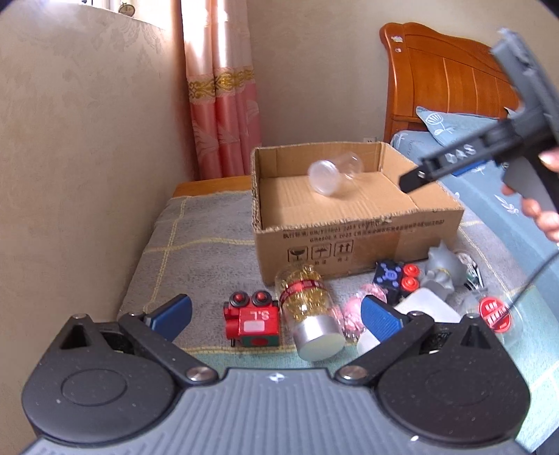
Checking: how far is pixel <380, 365> from pixel <137, 96>, in cm? Just the number. -> 47.3
Could you figure out which of pixel <320, 66> and pixel <366, 260> is farther away? -> pixel <320, 66>
Please identify which of pixel <139, 111> and pixel <160, 186> is nearest the camera. -> pixel <139, 111>
i need the depth for pixel <137, 96>
Measure in cm. Just the number. -> 34.9
In this picture, how far from the camera is pixel <309, 281>, in cm? Just the number. -> 23.2
Check whether the distance from the camera to pixel <380, 365> exceeds 11 centimeters. True or false? -> false
I need the actual distance from pixel <320, 66> to pixel <309, 281>, not the on-screen one. Measure in cm. Just the number. -> 128.7
